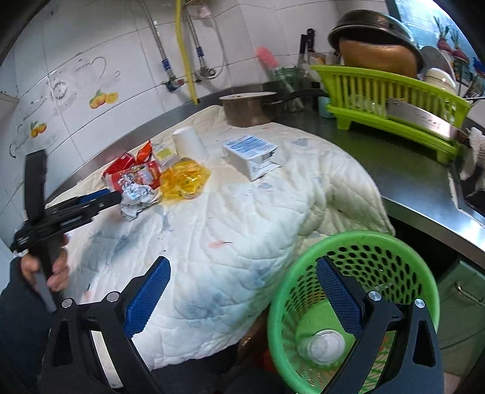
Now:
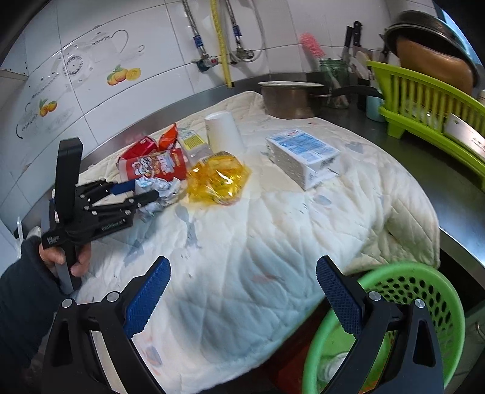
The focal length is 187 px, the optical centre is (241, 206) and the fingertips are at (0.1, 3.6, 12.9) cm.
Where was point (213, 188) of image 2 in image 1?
[180, 186]
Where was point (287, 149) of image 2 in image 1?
[235, 150]
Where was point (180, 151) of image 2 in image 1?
[155, 163]
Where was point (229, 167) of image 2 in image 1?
[192, 169]
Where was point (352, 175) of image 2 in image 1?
[291, 163]
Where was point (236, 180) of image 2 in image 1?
[198, 179]
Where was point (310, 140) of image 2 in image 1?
[255, 141]
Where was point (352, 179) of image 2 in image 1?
[291, 167]
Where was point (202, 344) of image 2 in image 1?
[174, 299]
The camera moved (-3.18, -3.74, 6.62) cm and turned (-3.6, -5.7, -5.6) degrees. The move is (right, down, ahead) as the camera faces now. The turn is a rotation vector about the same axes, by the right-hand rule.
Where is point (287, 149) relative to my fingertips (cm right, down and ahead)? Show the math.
Match in image 1: (235, 150)
Lens distortion: too large to triangulate
Depth by eye ≈ 24.4 cm
Right of the camera ≈ 6.4 cm
Down from the camera ≈ -7.8 cm
Offset = (right, down, depth) - fingertips = (6.4, -7.8, 24.4) - (0.1, 3.6, 12.9) = (6.3, -11.4, 11.5) cm
Between the fingers? no
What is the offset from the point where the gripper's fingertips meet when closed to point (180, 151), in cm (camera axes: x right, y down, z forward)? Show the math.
Match in image 1: (155, 163)
Lens distortion: small
Without the rotation = (155, 163) rotated by (3.6, 5.7, 5.6) degrees = (180, 145)
Shift in y = 145 - 151 = -6 px, too small to triangulate
Depth by eye ≈ 30.4 cm
Right of the camera ≈ -10.7 cm
Down from the camera ≈ -9.6 cm
Offset = (right, down, depth) - fingertips = (-10.7, -9.6, 30.4) - (0.1, 3.6, 12.9) = (-10.8, -13.2, 17.5) cm
Between the fingers? no
